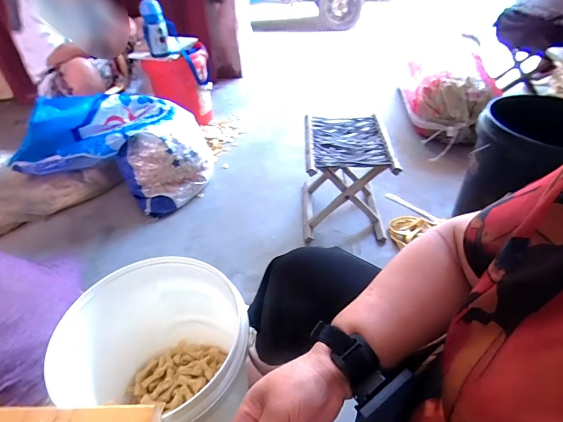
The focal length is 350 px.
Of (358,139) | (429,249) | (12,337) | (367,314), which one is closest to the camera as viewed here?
(367,314)

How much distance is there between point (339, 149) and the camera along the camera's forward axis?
3.466ft

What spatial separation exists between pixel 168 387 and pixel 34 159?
0.983m

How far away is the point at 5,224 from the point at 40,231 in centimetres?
10.5

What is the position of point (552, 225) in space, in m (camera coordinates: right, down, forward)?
(0.177, 0.009, 0.225)

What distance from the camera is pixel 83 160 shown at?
1204 millimetres

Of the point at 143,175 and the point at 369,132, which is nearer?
the point at 369,132

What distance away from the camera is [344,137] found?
1109 millimetres

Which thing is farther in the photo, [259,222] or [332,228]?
[259,222]

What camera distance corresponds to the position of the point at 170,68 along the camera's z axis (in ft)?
4.929

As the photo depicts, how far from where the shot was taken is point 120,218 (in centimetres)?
135.1

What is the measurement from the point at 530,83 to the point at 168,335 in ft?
8.364

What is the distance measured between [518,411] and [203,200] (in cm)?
120.6

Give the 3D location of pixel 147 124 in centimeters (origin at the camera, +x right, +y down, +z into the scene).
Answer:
(-47.1, -30.4, 121.2)

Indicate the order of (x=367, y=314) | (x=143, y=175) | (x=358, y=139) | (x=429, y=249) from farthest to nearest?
(x=143, y=175) → (x=358, y=139) → (x=429, y=249) → (x=367, y=314)

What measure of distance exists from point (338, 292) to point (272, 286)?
0.096 meters

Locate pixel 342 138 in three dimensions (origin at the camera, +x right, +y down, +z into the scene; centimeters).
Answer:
(19.4, -23.3, 110.5)

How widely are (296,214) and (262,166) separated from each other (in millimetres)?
278

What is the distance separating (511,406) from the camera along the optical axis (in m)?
0.201

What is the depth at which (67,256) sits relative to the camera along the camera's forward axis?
1077 millimetres

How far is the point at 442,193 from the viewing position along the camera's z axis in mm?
1290

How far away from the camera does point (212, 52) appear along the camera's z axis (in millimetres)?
2090

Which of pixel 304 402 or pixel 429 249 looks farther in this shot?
pixel 429 249
